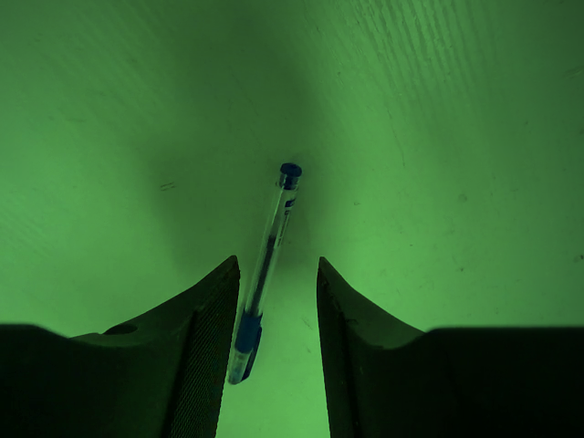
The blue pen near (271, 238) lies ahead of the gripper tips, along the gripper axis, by 14mm.
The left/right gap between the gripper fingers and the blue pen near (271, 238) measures 3mm left.
